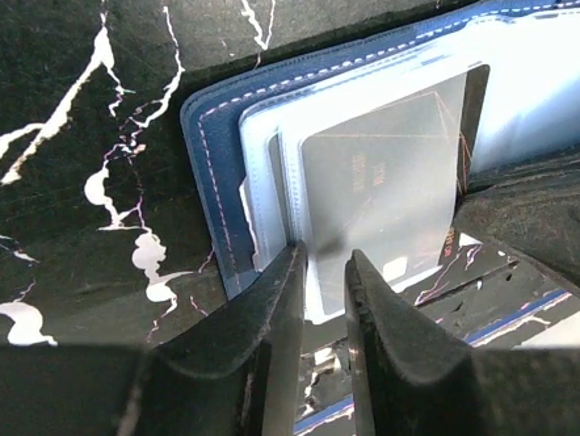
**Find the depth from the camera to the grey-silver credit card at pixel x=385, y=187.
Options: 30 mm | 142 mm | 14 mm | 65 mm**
142 mm

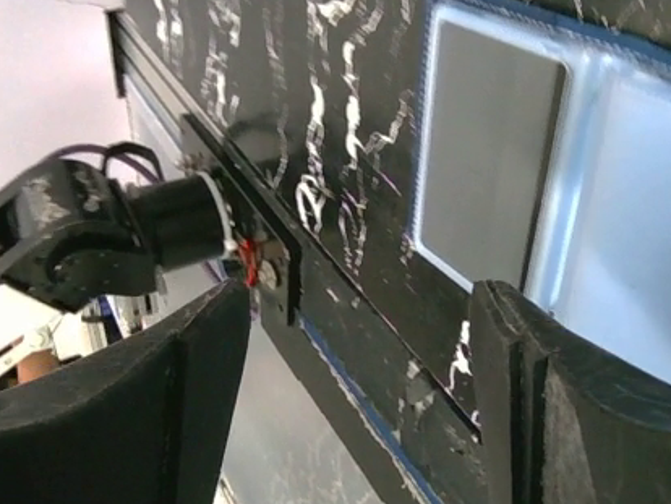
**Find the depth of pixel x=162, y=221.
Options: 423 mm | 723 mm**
423 mm

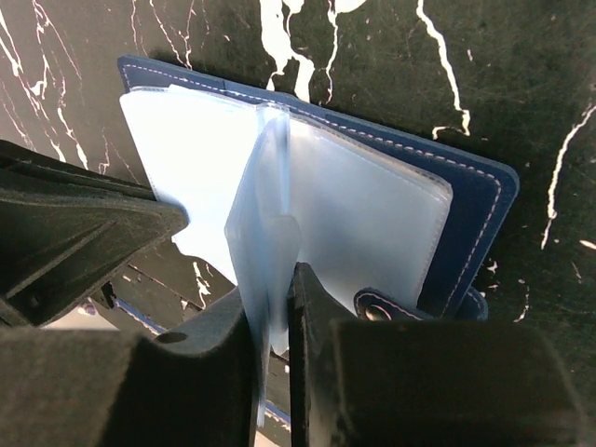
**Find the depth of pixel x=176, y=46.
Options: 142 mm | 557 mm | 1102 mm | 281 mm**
142 mm

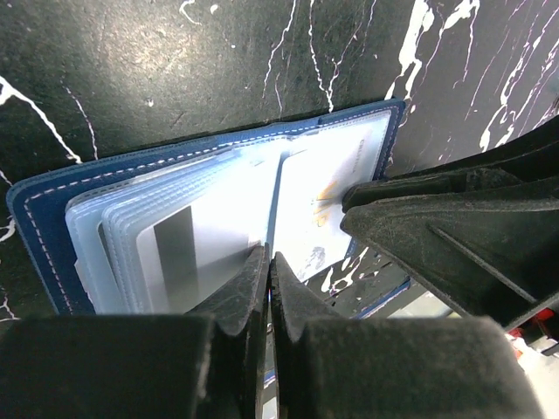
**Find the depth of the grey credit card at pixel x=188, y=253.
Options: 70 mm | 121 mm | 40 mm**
121 mm

